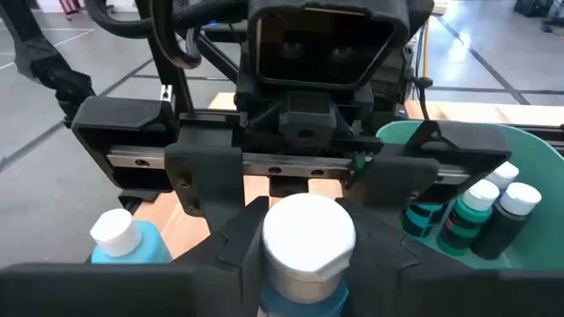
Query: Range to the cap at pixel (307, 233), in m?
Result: 0.082 metres
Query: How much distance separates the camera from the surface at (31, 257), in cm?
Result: 129.9 centimetres
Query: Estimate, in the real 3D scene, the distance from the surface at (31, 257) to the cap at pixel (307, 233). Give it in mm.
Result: 1726 millimetres
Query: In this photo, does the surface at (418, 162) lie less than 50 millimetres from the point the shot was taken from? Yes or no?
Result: no
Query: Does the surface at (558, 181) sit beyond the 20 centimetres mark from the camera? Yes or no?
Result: yes
